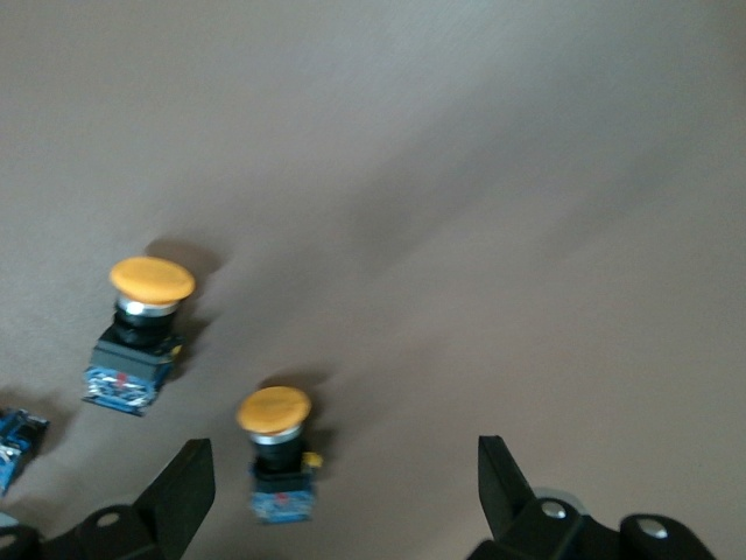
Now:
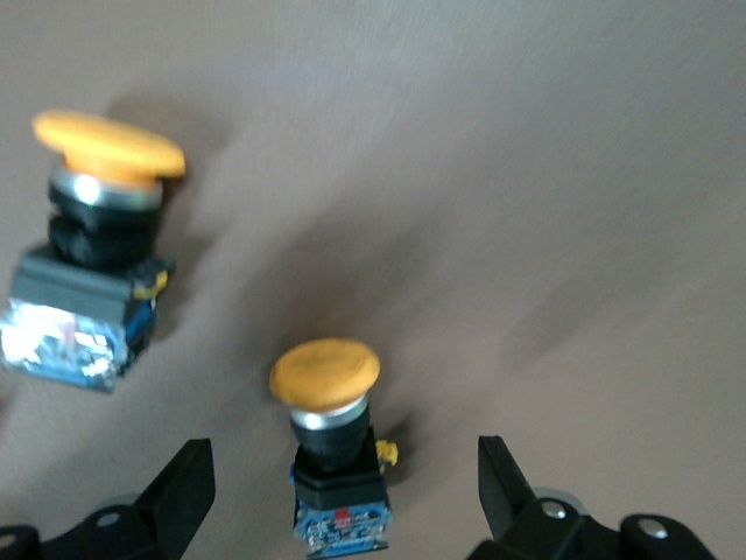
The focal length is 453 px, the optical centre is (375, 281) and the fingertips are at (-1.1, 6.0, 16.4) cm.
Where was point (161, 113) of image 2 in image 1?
[180, 251]
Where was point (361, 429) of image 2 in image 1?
[297, 445]
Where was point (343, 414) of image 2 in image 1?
[284, 436]
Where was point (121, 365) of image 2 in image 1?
[150, 400]
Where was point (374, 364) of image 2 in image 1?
[306, 406]
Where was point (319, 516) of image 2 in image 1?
[268, 497]
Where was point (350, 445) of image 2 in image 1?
[289, 454]
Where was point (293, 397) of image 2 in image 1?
[250, 425]
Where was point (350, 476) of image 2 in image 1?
[287, 473]
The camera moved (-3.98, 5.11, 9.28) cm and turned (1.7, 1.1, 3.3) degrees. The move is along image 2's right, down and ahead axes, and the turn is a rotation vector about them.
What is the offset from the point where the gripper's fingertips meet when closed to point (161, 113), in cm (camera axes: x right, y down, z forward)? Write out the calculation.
Same point in image 1: (180, 251)
Lens distortion: small
Without the rotation = (180, 251) rotated by (-1.7, -1.1, -3.3) degrees = (169, 276)
Shift in y = 276 − 113 = 163 px
Pixels from centre = 276 − 281 = -5 px
Depth = (focal length × move down − pixels from centre × move ahead) / shift = (453 × 5.11 − (-5) × 9.28) / 163 = (2314.83 − (-46.4)) / 163 = 2361.23 / 163 = 14.5 cm
Right of the camera = (x − centre x) × depth / focal length = (161 − 375) × 14.5 / 453 = -6.8 cm
Down from the camera = (y − centre y) × depth / focal length = (113 − 281) × 14.5 / 453 = -5.4 cm
Offset = (right, down, depth) − fingertips = (-6.8, -5.4, 14.5) − (-1.1, 6.0, 16.4) = (-5.7, -11.4, -1.9) cm
Is that point where the fingertips would close? no
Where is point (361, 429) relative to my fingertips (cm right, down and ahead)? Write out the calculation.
Same point in image 1: (297, 445)
Lens distortion: small
Without the rotation = (297, 445) rotated by (-1.7, -1.1, -3.3) degrees = (297, 465)
Shift in x = 297 − 361 = -64 px
Pixels from centre = 297 − 375 = -78 px
Depth = (focal length × move right − pixels from centre × move ahead) / shift = (453 × (-3.98) − (-78) × 9.28) / (-64) = (-1802.94 − (-723.84)) / (-64) = -1079.1 / (-64) = 16.9 cm
Right of the camera = (x − centre x) × depth / focal length = (361 − 375) × 16.9 / 453 = -0.5 cm
Down from the camera = (y − centre y) × depth / focal length = (429 − 281) × 16.9 / 453 = 5.5 cm
Offset = (right, down, depth) − fingertips = (-0.5, 5.5, 16.9) − (-1.1, 6.0, 16.4) = (0.6, -0.5, 0.5) cm
Is that point where the fingertips would close? maybe
